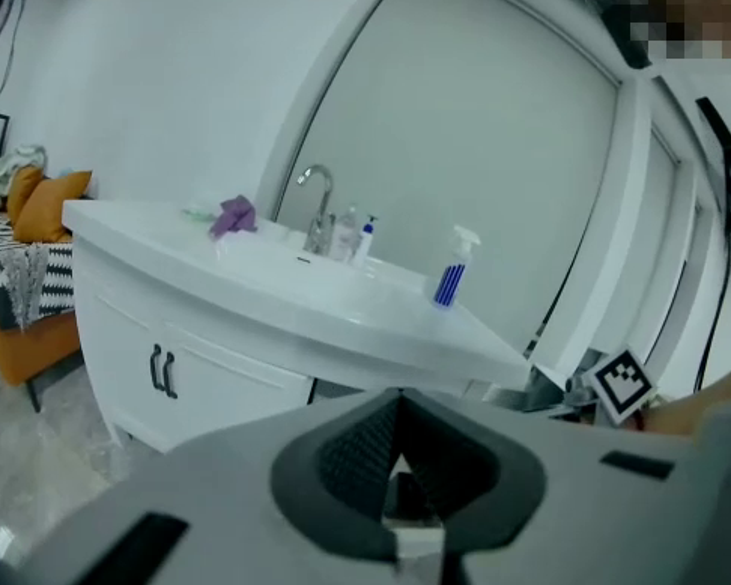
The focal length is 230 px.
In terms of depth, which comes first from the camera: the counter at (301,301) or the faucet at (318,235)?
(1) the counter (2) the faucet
(1) the counter
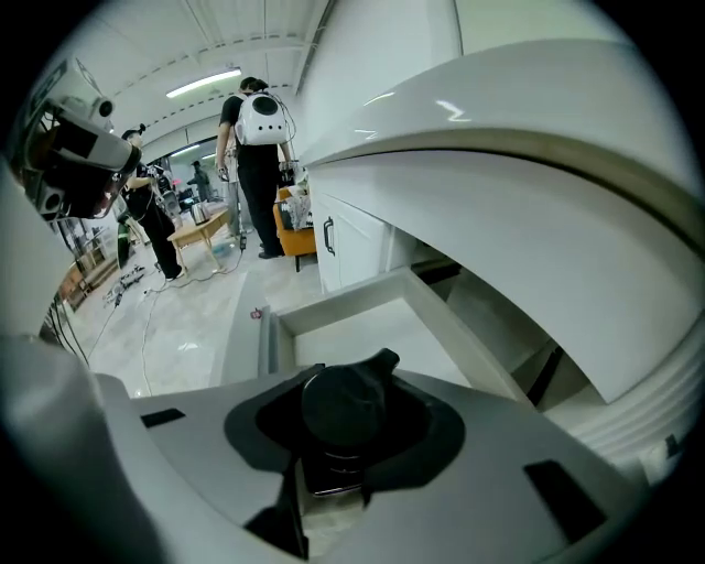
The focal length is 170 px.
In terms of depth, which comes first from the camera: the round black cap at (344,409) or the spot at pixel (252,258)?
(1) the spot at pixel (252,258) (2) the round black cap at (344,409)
(2) the round black cap at (344,409)
